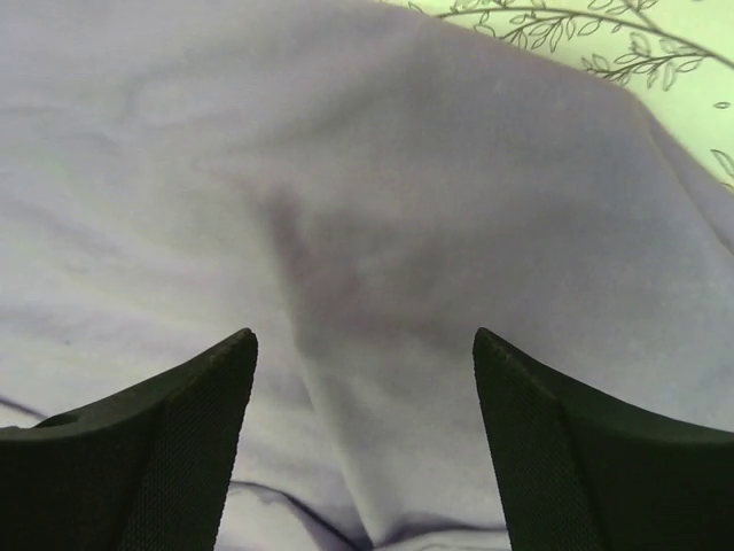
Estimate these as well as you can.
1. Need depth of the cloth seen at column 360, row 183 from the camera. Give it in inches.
6.3 inches
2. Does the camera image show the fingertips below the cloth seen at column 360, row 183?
yes
